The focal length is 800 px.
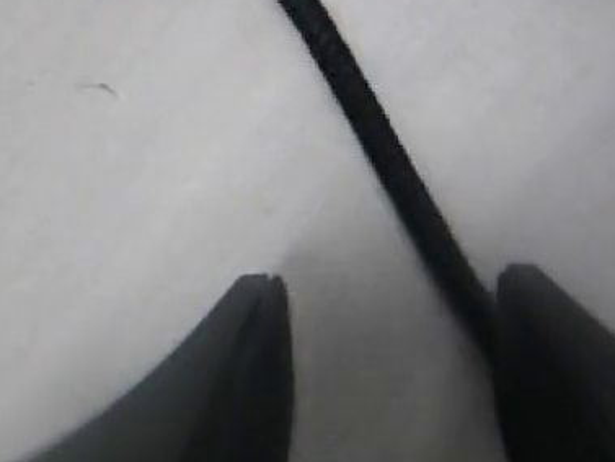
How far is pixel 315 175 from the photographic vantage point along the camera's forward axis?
0.138 m

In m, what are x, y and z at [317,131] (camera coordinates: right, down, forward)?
(0.002, -0.017, 0.139)

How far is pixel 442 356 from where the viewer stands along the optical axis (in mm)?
134

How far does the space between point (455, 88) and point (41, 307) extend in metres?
0.080

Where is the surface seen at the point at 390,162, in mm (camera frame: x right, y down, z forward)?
(14, -11, 133)

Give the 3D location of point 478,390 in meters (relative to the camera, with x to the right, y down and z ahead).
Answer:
(0.028, 0.026, 0.133)

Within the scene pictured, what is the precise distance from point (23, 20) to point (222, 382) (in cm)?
9.1

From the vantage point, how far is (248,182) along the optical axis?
0.140 meters

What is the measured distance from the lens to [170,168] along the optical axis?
14.2 centimetres

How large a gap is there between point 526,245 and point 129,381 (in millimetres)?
70

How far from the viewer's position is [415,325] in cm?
13.5

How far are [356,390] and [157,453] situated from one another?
66mm

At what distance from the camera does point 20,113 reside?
14.6cm

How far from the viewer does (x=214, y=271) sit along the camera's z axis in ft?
0.459

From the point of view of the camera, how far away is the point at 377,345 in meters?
0.135

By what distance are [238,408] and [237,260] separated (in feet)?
0.174

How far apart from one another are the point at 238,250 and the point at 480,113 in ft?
0.156

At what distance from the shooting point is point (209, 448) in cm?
7.4
